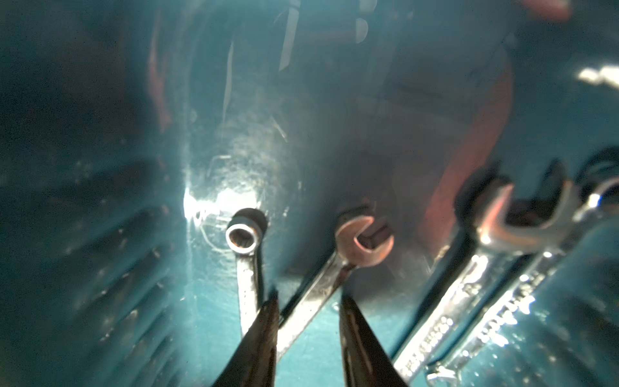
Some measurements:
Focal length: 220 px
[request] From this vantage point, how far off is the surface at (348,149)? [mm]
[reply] 65 millimetres
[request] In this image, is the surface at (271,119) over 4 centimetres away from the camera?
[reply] Yes
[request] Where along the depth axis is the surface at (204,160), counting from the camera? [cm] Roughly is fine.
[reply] 7 centimetres
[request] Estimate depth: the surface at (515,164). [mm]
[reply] 63 millimetres
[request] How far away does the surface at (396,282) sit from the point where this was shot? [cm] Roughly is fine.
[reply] 8 centimetres
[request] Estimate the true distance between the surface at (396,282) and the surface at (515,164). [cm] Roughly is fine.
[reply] 5 centimetres
